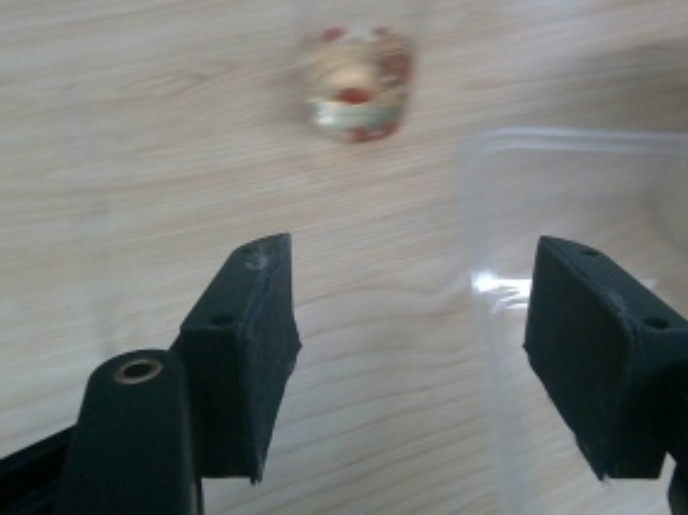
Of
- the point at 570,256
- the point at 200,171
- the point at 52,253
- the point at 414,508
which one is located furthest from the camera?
the point at 200,171

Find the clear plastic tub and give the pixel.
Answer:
(628, 197)

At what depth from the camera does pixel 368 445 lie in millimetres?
175

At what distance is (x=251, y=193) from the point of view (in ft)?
0.76

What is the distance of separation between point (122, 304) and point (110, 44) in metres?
0.16

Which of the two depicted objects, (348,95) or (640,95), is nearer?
(348,95)

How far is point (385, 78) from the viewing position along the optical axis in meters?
0.23

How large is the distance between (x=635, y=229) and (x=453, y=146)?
0.09m

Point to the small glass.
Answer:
[356, 83]

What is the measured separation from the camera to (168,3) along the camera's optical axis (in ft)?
1.01

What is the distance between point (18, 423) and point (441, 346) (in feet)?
0.48

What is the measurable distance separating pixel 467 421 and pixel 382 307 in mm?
52

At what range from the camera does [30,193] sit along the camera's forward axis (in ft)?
0.75

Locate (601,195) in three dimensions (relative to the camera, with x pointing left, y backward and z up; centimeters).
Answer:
(-11.8, -23.7, 2.8)

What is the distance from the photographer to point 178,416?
61 mm

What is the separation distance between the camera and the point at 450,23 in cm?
30.9

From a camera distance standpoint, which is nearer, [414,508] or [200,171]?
[414,508]

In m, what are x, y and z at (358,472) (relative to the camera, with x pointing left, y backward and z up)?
(-0.005, -0.170, -0.070)

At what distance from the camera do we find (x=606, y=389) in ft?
0.26
